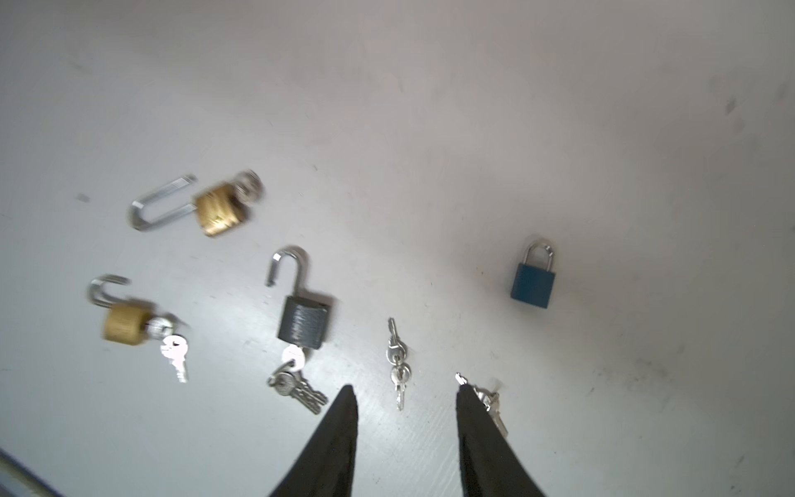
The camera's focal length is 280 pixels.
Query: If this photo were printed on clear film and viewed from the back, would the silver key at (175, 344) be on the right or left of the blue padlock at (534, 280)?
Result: right
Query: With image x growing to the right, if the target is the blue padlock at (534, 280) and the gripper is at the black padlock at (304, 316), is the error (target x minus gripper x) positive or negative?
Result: positive
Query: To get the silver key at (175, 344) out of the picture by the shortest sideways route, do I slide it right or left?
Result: left
